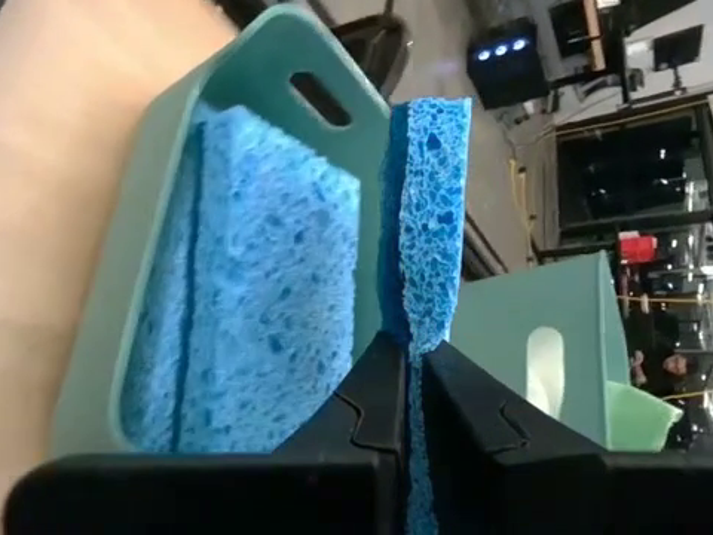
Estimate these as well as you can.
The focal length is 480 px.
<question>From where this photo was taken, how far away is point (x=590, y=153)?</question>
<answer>5522 mm</answer>
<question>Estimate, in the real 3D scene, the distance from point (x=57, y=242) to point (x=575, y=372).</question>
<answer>237 mm</answer>
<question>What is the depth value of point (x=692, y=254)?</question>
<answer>4462 mm</answer>
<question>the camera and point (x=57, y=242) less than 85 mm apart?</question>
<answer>No</answer>
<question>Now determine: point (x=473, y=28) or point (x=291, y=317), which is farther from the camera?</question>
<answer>Point (x=473, y=28)</answer>
